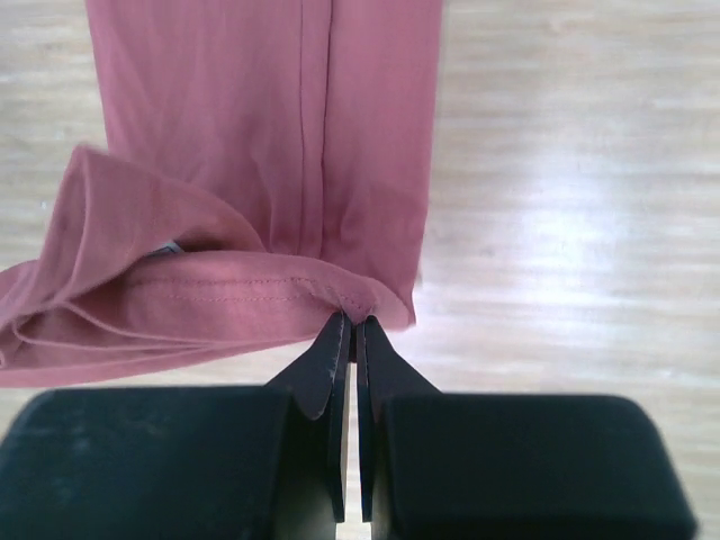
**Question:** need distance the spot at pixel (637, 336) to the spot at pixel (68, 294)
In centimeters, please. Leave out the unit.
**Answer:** 29.6

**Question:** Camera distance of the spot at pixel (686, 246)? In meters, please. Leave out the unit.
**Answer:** 0.250

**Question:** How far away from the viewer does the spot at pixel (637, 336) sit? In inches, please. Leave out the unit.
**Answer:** 10.6

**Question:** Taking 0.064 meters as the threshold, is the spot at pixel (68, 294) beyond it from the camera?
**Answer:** Yes

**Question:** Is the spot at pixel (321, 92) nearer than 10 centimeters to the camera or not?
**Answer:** No

